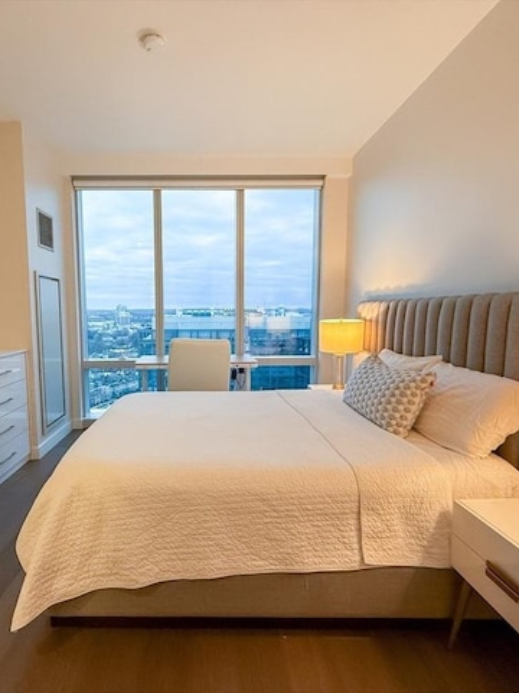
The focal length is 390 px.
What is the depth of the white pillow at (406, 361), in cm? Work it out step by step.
Edge pixels: (378, 355), (442, 362)
Actual size ≈ 33.7 cm
Size in pixels = sqrt((442 - 378)^2 + (362 - 355)^2) = 64 px
Depth = focal length * actual size / size in pixels = 390 * 33.7 / 64 = 205.4 cm
